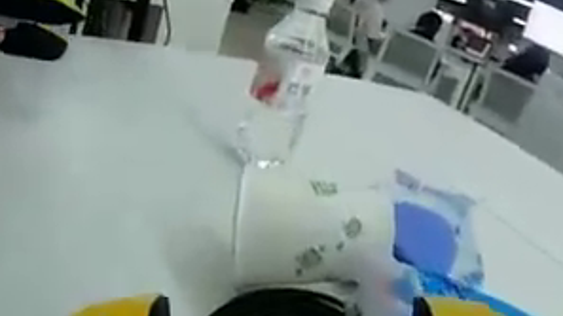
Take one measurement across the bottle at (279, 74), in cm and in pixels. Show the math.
True span ≈ 5.3 cm
Endpoints: (258, 67), (314, 86)
Span in pixels = √((314 - 258)² + (86 - 67)²) = 59 px
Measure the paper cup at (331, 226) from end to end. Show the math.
True span ≈ 8.6 cm
Endpoints: (234, 226), (393, 226)
Span in pixels = 393 - 234 = 159 px
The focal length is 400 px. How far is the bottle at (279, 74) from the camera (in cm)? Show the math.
Distance from the camera = focal length · true span / span in pixels = 400 · 5.3 / 59 = 35.9 cm
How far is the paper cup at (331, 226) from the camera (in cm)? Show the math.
Distance from the camera = focal length · true span / span in pixels = 400 · 8.6 / 159 = 21.6 cm
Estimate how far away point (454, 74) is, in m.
3.450
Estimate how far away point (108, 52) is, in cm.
57.6
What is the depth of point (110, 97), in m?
0.424
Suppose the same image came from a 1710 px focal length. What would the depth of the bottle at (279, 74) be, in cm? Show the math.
Distance from the camera = focal length · true span / span in pixels = 1710 · 5.3 / 59 = 153.6 cm
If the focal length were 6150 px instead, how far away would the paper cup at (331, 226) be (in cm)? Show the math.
Distance from the camera = focal length · true span / span in pixels = 6150 · 8.6 / 159 = 332.6 cm
